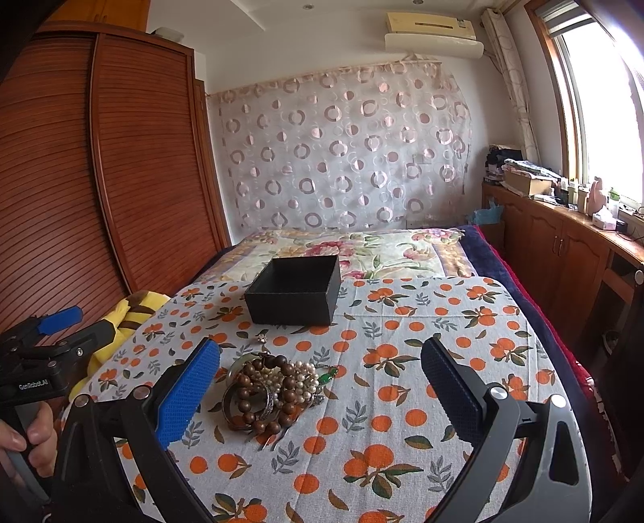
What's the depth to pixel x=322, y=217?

2.257 metres

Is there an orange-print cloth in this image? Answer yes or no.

yes

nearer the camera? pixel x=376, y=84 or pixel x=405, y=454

pixel x=405, y=454

